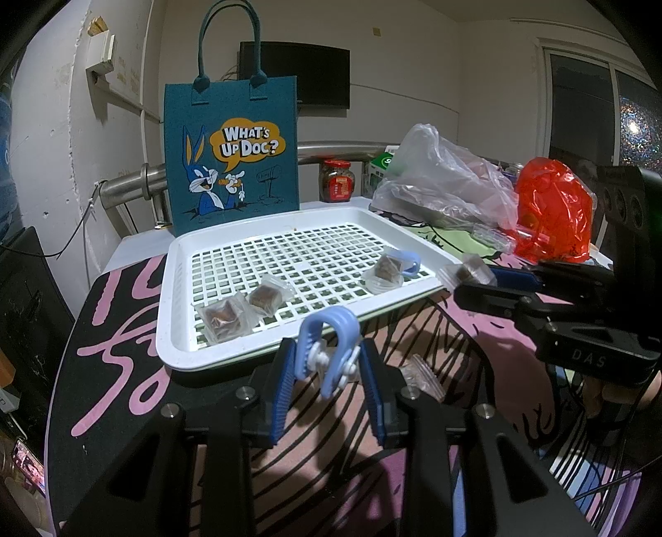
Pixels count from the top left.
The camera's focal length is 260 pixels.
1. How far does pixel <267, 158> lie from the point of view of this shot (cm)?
about 43.5 centimetres
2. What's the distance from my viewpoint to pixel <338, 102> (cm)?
about 138.0 centimetres
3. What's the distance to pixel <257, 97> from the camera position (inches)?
about 14.5 inches
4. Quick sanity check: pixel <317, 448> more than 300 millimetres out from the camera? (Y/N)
N
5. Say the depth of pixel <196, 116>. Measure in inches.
about 13.2 inches
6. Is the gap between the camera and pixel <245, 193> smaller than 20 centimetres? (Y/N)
N
